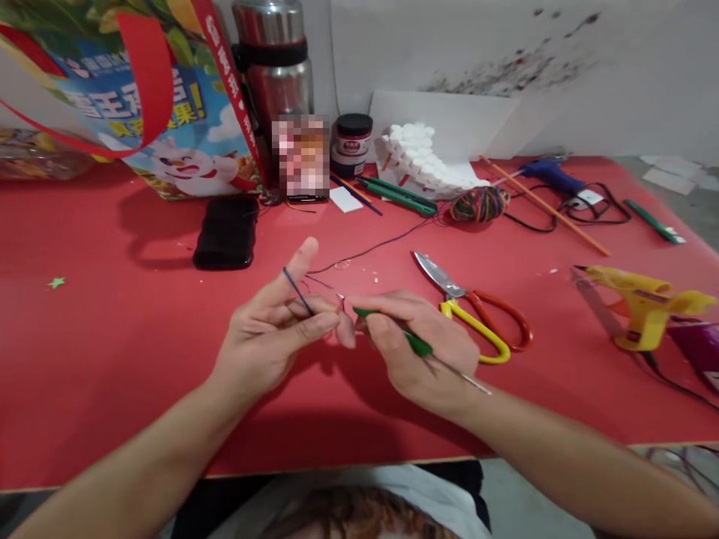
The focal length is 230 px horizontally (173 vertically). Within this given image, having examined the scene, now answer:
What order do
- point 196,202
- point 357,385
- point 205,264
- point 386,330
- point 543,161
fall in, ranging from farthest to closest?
point 543,161, point 196,202, point 205,264, point 357,385, point 386,330

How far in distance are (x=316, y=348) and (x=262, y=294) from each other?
0.513 feet

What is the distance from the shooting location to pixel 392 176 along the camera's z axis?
1.438ft

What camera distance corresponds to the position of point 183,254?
315 mm

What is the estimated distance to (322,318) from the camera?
0.562 feet

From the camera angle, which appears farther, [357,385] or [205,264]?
[205,264]

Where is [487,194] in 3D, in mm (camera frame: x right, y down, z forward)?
(175, -139, 356)

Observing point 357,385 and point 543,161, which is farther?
point 543,161

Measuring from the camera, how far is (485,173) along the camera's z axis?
0.48 m

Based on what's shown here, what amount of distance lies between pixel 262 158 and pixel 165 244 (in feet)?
0.75

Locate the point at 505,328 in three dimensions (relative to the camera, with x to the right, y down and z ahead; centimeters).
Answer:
(17.7, 9.7, 31.5)

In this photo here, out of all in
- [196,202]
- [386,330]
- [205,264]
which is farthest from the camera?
[196,202]

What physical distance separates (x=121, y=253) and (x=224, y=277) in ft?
0.56

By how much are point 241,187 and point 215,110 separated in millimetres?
134

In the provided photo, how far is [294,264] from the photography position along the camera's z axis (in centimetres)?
16.1

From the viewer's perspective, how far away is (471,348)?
0.522 feet

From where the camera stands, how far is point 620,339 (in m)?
0.34

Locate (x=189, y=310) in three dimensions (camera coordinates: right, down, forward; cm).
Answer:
(-22.0, 7.0, 27.6)

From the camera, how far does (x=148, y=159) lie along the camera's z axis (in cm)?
25.8

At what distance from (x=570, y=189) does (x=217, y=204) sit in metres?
0.60

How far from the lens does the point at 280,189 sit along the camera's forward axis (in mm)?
355

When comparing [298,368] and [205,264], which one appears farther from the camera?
[205,264]

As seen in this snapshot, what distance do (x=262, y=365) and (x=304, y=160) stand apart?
1.263 ft
